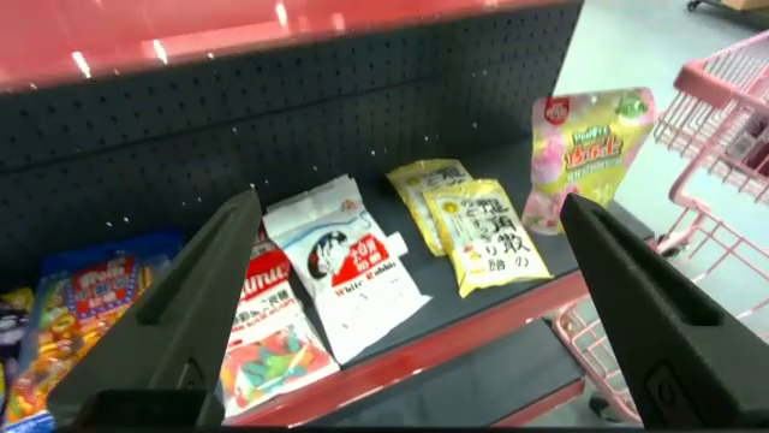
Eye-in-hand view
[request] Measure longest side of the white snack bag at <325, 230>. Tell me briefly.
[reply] 21cm, roughly.
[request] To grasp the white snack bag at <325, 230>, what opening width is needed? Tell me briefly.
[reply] About 12cm.
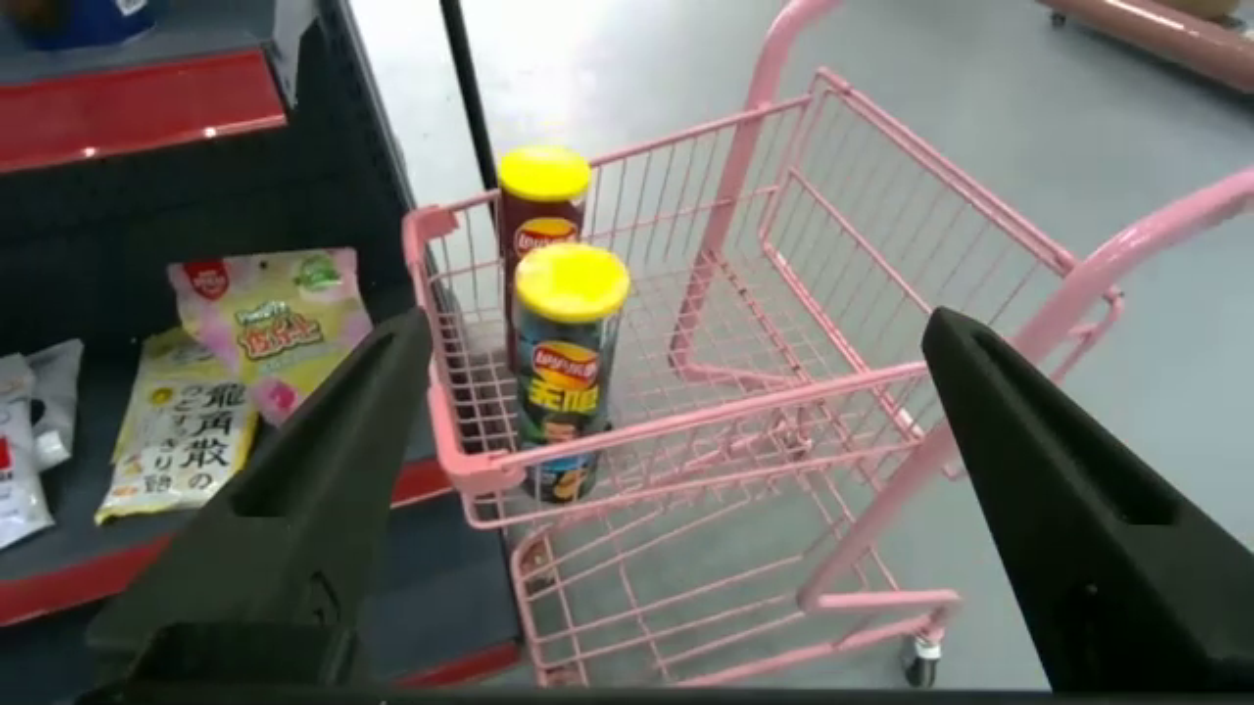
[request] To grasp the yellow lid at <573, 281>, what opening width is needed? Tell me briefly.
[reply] About 7cm.
